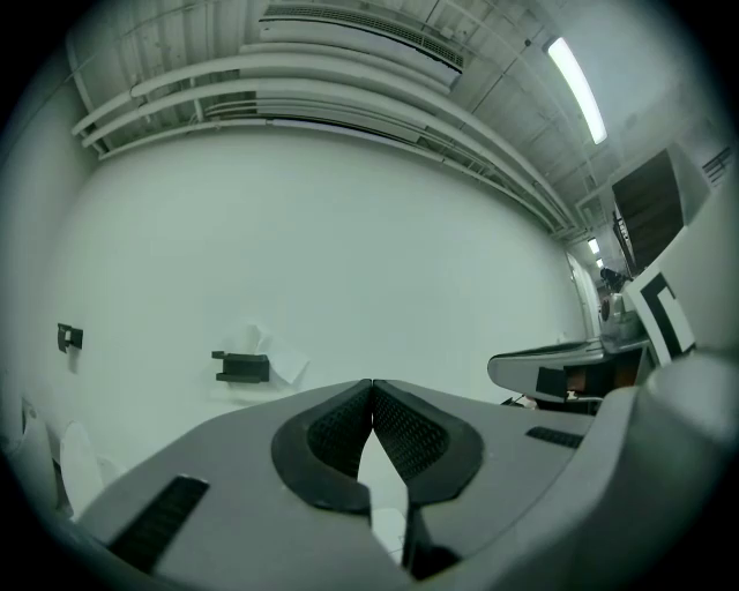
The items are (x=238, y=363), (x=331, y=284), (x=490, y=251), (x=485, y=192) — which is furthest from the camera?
(x=485, y=192)

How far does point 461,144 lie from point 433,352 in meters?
1.634

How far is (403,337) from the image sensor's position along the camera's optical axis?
72.7 centimetres

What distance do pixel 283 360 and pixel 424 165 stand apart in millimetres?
1638

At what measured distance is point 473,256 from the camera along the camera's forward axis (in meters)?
1.049

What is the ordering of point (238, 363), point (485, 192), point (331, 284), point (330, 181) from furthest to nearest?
point (485, 192) → point (330, 181) → point (331, 284) → point (238, 363)

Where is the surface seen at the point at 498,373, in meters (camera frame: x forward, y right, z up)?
(0.112, 0.100, -0.062)

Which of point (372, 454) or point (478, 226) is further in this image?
point (478, 226)

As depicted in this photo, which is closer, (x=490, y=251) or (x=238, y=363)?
(x=238, y=363)

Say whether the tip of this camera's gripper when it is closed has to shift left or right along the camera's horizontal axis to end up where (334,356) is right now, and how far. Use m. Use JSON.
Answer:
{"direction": "left", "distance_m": 0.141}

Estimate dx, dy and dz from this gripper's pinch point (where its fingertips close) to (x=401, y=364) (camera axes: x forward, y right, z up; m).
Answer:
(0.580, 0.120, -0.237)

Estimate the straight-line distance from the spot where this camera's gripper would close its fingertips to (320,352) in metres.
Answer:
0.557

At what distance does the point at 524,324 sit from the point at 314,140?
2021 millimetres

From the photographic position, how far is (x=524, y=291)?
3.898 feet

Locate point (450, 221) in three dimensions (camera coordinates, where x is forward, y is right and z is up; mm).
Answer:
(1080, 548, 500)

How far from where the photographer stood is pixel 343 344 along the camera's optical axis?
25.30 inches

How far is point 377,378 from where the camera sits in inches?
25.28

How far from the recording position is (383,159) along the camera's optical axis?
1068mm

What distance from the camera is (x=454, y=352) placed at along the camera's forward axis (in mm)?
787

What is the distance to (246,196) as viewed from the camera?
67.7 centimetres

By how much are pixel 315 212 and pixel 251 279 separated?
423mm

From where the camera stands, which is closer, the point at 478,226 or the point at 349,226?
the point at 349,226

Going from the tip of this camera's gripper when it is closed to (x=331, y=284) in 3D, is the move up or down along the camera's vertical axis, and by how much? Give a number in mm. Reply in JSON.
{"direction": "up", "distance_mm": 93}

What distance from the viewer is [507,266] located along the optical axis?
1186mm

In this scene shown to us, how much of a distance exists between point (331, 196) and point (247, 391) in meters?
0.937

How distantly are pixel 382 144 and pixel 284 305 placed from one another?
140.4 centimetres

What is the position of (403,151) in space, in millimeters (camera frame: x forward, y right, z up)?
(1196, 274, 1179)
